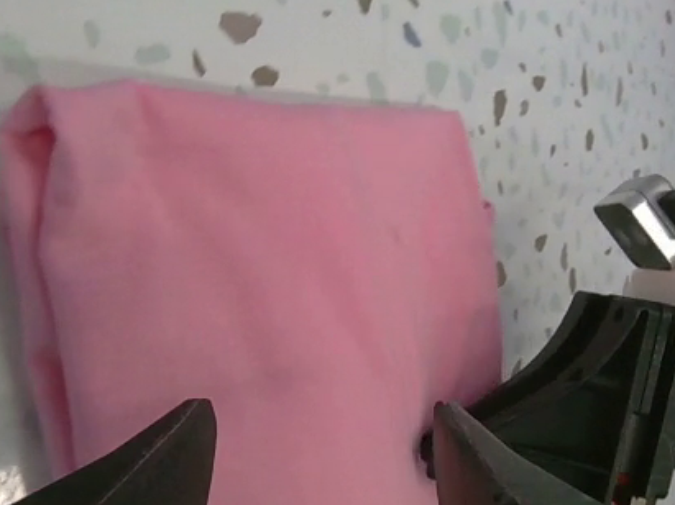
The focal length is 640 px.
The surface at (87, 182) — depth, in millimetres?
187 millimetres.
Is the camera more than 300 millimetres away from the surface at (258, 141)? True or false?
False.
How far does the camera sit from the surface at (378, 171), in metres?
0.287 metres.
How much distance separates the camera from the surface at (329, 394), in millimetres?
250 millimetres.
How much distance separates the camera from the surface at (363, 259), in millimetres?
270 millimetres.
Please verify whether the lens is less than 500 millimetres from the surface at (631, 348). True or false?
True.
